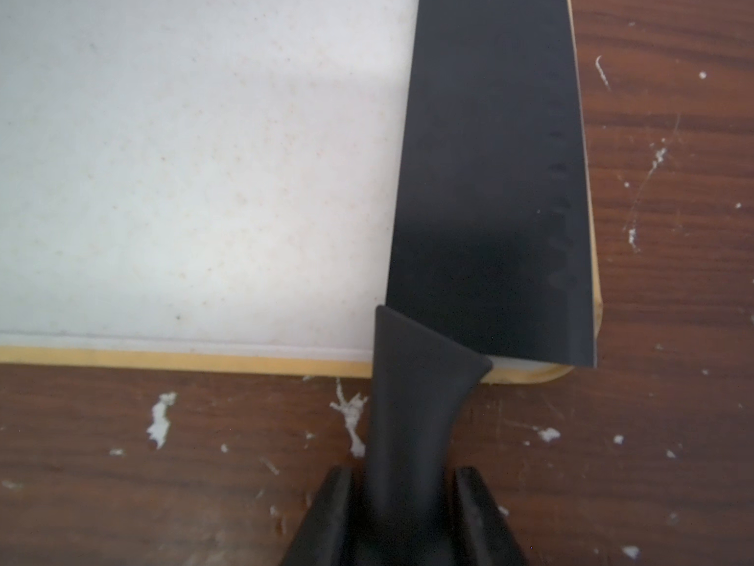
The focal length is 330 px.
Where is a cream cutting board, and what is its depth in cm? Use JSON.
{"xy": [161, 171], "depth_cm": 11.7}
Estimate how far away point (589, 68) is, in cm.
14.2
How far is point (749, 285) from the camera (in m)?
0.122
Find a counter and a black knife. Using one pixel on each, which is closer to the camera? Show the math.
Counter: pixel (722, 146), depth ~ 13.6 cm
Black knife: pixel (487, 171), depth ~ 11.4 cm
Compare the depths: 11.4 < 13.6
Closer: black knife
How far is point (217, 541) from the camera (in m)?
0.094
